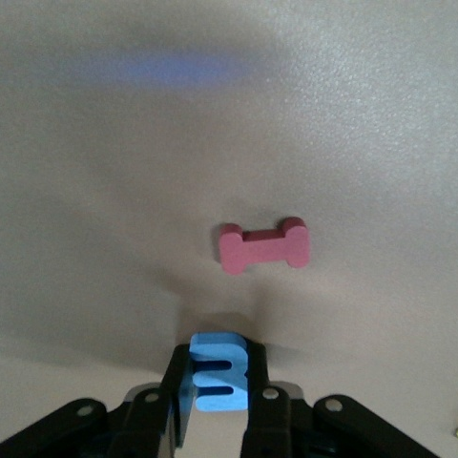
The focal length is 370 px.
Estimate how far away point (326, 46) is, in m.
0.114
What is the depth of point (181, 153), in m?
0.124
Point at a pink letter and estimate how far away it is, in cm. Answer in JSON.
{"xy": [264, 246], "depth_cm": 13.0}
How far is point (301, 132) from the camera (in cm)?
12.3
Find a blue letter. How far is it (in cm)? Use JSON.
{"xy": [218, 371], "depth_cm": 14.8}
